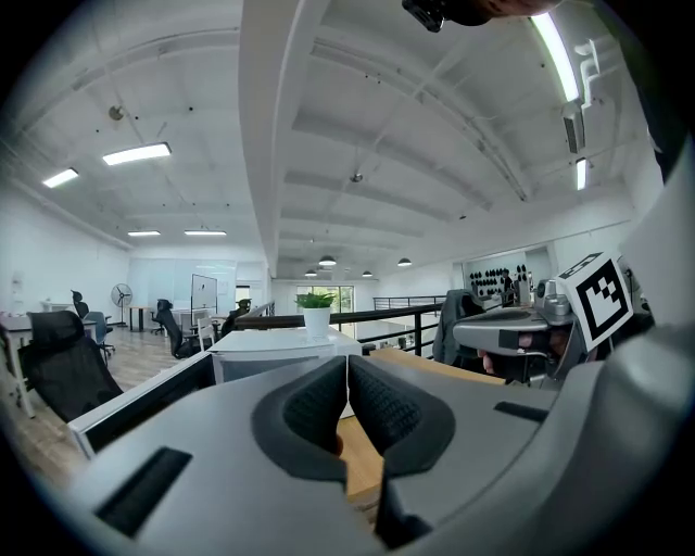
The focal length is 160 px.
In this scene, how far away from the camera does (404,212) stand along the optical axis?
15.784ft

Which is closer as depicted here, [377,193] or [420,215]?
[377,193]

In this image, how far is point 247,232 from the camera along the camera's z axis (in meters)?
4.992

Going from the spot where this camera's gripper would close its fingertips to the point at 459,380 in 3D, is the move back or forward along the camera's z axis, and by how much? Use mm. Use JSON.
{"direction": "back", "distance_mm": 53}

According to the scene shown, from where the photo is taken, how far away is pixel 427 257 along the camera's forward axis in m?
6.729

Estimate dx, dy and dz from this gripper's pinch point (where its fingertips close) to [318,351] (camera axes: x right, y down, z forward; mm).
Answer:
(-96, 182, 370)

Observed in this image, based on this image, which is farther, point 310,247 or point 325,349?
point 310,247

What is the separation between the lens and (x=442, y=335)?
146.3cm

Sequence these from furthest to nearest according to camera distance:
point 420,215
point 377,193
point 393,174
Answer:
point 420,215 > point 377,193 > point 393,174

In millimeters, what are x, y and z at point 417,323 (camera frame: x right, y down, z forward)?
(756, 508, 1644)

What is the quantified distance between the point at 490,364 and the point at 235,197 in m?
5.056

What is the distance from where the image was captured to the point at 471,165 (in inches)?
108.98

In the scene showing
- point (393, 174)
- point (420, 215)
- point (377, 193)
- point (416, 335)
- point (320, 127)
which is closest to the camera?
point (416, 335)

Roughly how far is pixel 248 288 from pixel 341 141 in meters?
5.202

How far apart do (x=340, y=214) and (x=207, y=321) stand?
4.273m

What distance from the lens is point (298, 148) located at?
8.223 feet

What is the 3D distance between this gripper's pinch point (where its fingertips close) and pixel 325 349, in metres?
0.425

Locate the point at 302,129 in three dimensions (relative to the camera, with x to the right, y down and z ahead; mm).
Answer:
(-727, -2394, 2112)

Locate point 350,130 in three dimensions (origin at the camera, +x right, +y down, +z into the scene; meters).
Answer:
(0.055, -2.425, 2.217)

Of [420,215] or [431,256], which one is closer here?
[420,215]

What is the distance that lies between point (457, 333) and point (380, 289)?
7.199m

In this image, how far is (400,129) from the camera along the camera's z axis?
2.160m

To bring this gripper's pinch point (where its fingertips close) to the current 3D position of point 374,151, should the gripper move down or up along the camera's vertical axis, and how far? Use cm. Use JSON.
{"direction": "up", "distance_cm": 239.9}

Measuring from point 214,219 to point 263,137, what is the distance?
5.000 m

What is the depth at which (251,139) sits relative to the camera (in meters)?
0.832

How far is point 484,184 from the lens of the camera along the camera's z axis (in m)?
3.301

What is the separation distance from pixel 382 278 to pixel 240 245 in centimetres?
587.8
